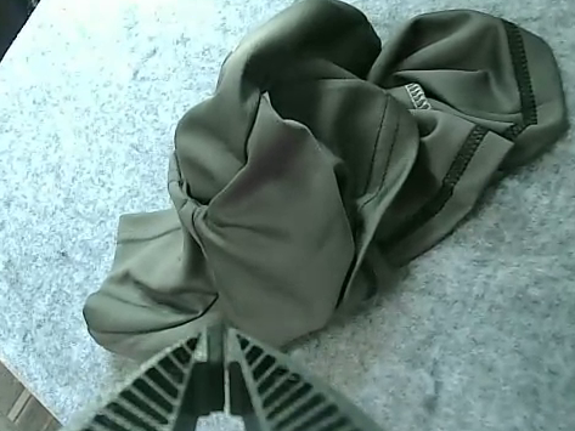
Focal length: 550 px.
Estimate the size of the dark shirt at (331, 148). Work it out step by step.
Actual size ≈ 25.5 cm
Endpoints: (102, 345), (488, 15)
Apparent size = √((488 − 102)² + (345 − 15)²) = 508 px
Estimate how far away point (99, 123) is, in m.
0.372
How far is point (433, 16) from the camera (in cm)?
27.5
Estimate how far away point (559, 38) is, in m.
0.265
